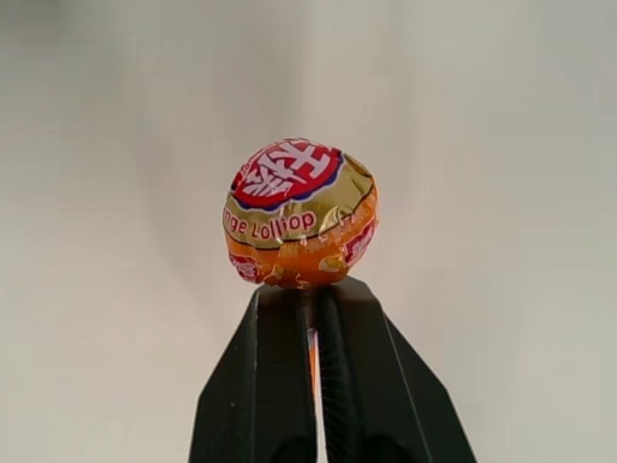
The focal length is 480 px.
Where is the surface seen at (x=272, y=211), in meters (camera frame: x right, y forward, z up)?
(-0.006, 0.080, 0.003)

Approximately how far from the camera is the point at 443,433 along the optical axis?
6.2 cm

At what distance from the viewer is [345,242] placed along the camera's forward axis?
0.267 ft

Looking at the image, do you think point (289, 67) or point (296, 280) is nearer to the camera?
point (296, 280)

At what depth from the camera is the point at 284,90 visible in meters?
0.14

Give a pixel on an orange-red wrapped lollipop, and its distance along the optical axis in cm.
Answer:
(300, 215), 7.9 cm

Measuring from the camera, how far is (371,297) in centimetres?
8.2

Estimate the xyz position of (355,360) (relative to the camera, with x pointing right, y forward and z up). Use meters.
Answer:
(0.007, 0.068, -0.019)

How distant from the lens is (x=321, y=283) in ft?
0.27

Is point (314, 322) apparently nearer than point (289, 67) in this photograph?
Yes

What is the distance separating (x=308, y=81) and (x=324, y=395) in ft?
0.34

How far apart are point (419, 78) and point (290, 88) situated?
4.3 cm

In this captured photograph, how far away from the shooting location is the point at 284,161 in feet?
0.28

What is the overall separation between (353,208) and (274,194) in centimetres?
1.4

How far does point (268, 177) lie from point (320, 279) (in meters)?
0.02

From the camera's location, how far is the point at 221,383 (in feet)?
0.22

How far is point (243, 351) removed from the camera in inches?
2.82
